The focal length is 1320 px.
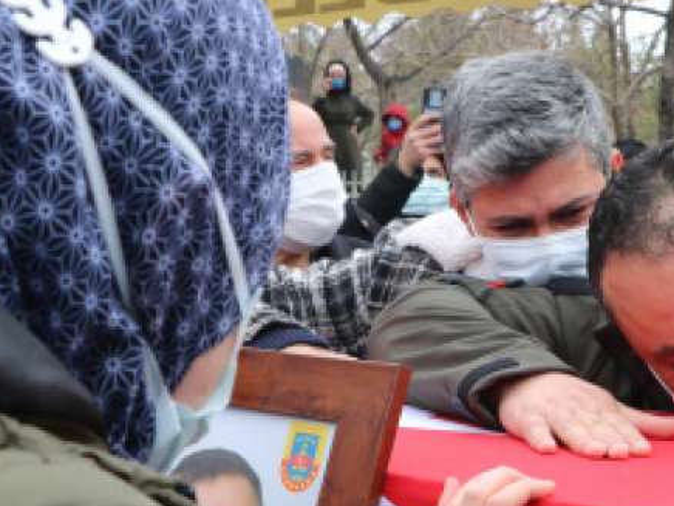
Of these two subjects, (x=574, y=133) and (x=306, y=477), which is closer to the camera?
(x=306, y=477)

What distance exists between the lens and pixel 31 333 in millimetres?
1067

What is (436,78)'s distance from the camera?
2824 centimetres

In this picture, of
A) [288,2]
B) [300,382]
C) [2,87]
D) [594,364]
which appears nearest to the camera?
[2,87]

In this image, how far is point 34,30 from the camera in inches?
44.5

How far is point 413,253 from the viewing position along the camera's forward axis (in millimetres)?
3273

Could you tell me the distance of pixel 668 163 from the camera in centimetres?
220

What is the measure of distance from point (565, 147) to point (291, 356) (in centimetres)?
117

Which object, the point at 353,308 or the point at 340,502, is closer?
the point at 340,502

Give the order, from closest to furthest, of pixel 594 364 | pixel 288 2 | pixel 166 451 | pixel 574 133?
pixel 166 451, pixel 594 364, pixel 574 133, pixel 288 2

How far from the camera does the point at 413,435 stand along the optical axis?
2.07 metres

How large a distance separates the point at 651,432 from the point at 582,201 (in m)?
1.03

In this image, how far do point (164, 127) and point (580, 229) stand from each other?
1.88 meters

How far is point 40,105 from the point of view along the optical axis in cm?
111

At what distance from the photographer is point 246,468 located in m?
1.95

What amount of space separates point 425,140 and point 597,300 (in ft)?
8.27

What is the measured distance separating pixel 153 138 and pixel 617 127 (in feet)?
73.3

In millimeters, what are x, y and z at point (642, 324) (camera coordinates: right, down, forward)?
(501, 116, 2125)

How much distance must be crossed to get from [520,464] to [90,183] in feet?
2.85

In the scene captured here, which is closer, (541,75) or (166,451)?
(166,451)

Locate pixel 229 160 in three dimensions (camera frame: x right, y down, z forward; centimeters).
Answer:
(-10, -9, 131)

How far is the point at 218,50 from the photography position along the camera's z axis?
127cm

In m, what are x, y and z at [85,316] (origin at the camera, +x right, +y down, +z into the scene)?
(-0.22, 0.06, 1.17)
